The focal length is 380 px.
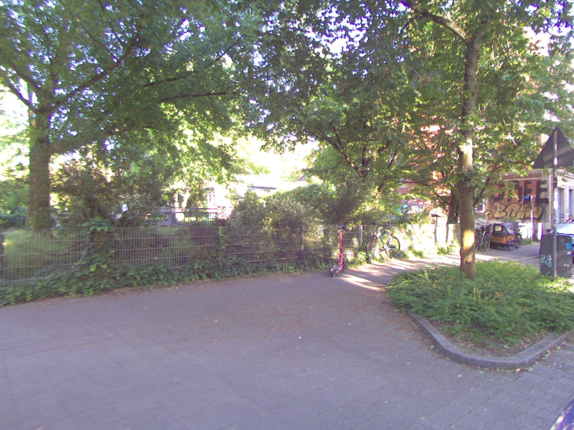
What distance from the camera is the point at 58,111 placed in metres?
11.2

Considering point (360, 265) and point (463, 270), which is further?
point (360, 265)

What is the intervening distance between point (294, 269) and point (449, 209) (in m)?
14.5

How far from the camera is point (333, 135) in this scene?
15935 mm

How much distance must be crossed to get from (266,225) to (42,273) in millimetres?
4746

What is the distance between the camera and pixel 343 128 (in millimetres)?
15404

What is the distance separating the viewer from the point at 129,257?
8031mm

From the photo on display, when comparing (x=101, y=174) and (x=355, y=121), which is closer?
(x=355, y=121)

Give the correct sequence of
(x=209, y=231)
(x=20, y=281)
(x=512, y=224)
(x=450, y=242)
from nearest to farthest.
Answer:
(x=20, y=281) → (x=209, y=231) → (x=450, y=242) → (x=512, y=224)

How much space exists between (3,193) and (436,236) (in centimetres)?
1630

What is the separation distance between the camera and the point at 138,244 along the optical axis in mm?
8398

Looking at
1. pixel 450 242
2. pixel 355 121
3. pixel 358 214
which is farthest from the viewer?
pixel 450 242

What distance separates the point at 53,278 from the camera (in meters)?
6.50

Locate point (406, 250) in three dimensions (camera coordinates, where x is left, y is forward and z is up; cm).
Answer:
(-411, 1318, -118)

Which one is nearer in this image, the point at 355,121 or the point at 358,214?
the point at 355,121

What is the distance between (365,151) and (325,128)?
6.98ft

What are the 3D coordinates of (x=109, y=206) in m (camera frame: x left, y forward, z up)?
(3.76, 8.01, 0.18)

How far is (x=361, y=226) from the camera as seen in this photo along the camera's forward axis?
11.8m

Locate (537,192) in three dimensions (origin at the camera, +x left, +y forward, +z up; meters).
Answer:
(-15.37, 23.58, 1.33)

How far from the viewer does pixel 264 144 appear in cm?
1839

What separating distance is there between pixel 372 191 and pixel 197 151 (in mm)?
9784

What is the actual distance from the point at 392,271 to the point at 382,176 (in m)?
6.54

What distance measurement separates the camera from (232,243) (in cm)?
928
